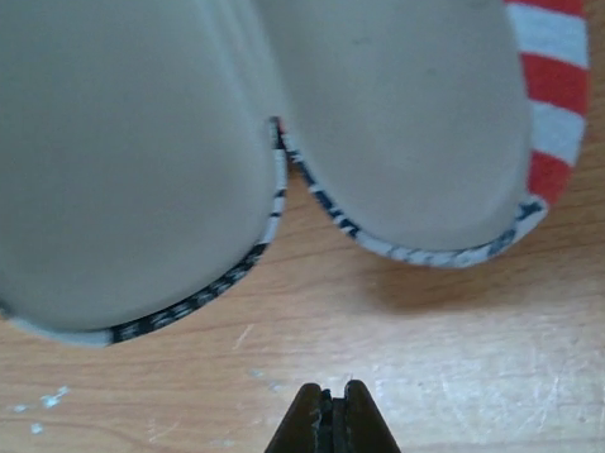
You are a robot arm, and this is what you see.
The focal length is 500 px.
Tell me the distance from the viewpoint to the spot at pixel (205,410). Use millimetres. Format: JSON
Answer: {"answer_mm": 139}
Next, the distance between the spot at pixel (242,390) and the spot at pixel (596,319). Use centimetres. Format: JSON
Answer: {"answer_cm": 8.6}
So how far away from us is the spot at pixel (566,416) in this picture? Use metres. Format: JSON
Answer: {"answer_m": 0.100}
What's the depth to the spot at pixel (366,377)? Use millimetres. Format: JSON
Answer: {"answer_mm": 115}
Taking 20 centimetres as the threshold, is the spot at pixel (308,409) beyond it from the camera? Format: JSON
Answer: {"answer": false}
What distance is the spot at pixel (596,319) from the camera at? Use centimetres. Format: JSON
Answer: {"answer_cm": 9.2}
